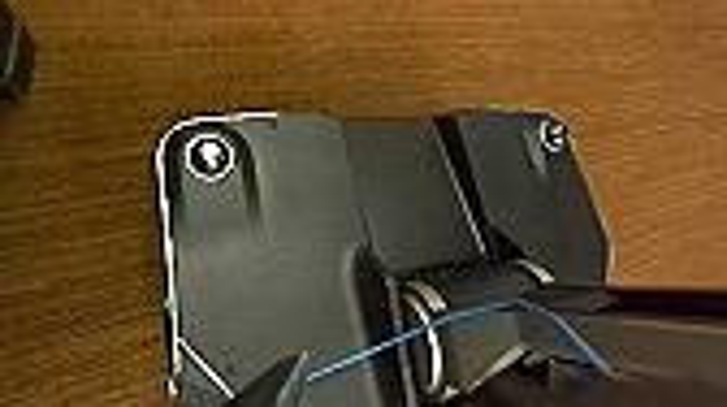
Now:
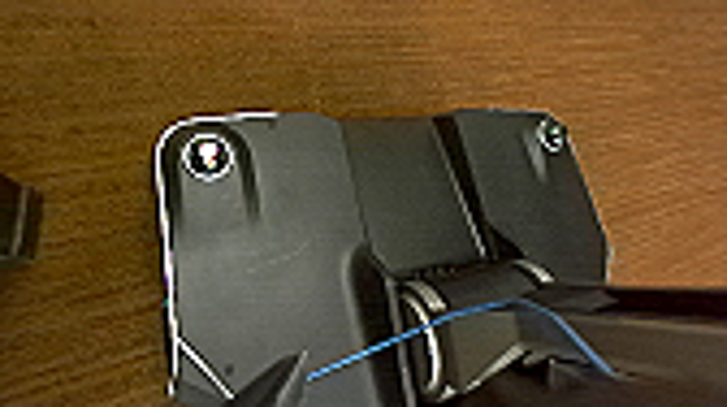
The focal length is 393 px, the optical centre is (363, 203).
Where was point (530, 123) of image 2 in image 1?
[530, 123]
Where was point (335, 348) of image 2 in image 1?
[336, 348]
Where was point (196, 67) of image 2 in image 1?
[201, 70]
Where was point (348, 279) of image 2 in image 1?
[349, 279]
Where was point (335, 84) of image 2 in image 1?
[337, 86]
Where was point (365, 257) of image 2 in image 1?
[366, 257]
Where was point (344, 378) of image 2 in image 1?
[345, 379]
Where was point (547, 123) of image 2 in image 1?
[548, 123]
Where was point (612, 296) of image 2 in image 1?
[613, 296]
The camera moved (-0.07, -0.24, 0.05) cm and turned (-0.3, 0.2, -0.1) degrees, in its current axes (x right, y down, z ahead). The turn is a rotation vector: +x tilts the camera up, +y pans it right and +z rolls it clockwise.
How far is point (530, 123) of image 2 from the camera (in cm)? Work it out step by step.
Same point in image 1: (530, 123)
Lens distortion: small
Without the rotation = (530, 123) rotated by (0.3, -0.2, 0.1) degrees = (529, 121)
Parallax in y = 121 − 123 = -2 px, too small to triangulate
Depth ≈ 65.2 cm
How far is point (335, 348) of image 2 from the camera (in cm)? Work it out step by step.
Same point in image 1: (336, 348)
Lens distortion: small
Without the rotation = (336, 348) rotated by (0.3, -0.2, 0.1) degrees = (334, 346)
Parallax in y = 346 − 348 = -2 px, too small to triangulate
Depth ≈ 42.9 cm
